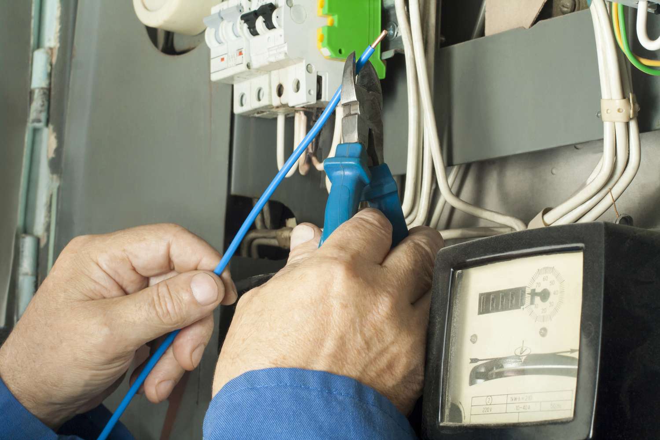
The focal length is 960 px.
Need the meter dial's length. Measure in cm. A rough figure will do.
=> End to end, the meter dial spans about 4cm.
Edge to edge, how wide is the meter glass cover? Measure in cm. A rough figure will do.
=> Measured across, the meter glass cover comes to 9cm.
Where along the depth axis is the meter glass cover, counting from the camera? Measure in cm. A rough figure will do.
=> Looking through the camera, the meter glass cover is about 62cm away.
